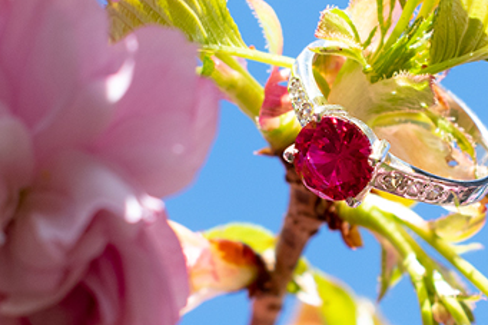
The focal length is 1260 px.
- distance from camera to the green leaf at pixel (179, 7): 12.6 cm
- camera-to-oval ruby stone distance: 12.2 cm
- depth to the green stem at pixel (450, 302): 12.9 cm
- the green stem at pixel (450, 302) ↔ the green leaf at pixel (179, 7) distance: 4.1 cm
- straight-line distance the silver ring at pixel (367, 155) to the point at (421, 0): 1.7 cm
